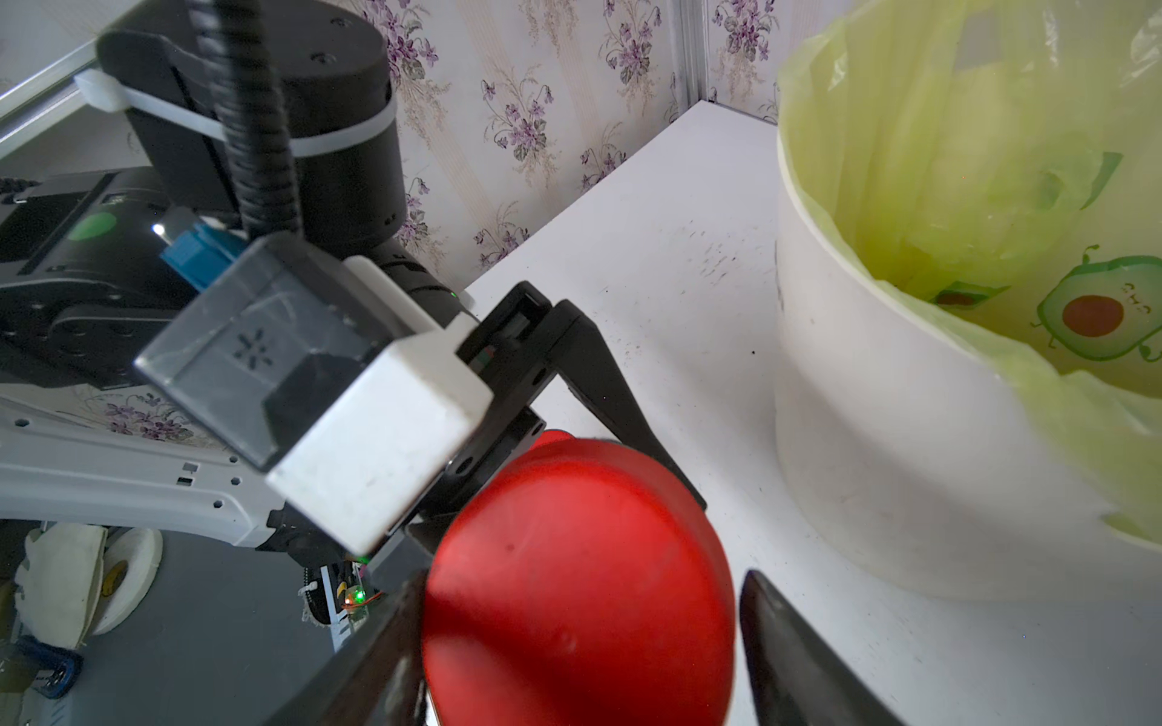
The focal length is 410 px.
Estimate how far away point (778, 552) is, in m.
0.354
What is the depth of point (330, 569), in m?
0.469
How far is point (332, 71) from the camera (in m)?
0.118
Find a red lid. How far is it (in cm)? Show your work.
Location: (578, 606)
Opposite edges: (427, 582), (731, 582)
Apparent span = 731 − 427 = 304 px
Real span ≈ 6.4 cm
Depth = focal length × real span ÷ apparent span = 410 × 6.4 ÷ 304 = 8.6 cm
